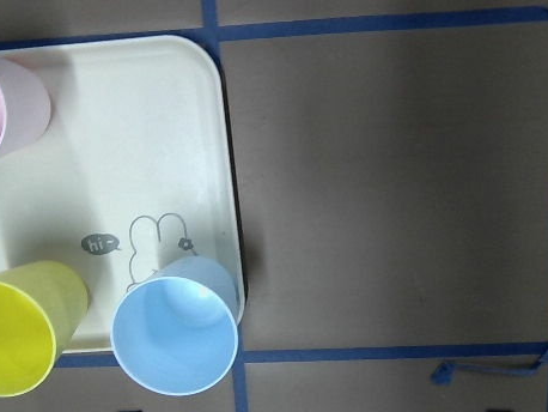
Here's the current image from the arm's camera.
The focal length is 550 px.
**In this picture, how far from the camera is the spot at pixel column 456, row 288? Measure in millimeters. Just the number.**
407

**Estimate the distance between the camera and the spot at pixel column 217, row 161. Measure in millimeters. Just the number.**
394

**From the spot at pixel column 456, row 288, how far is the spot at pixel column 492, row 126? Measure in millimeters. Just the number.**
119

**Let me check the distance from the spot at pixel column 233, row 195 to the spot at pixel column 166, row 43. Measure in millimeters. Just the number.**
113

